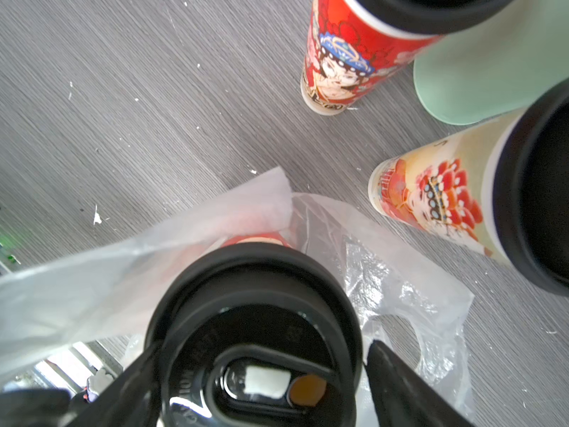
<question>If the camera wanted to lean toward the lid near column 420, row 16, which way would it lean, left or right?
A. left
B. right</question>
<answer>B</answer>
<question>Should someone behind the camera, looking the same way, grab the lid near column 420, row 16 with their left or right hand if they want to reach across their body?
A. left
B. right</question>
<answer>A</answer>
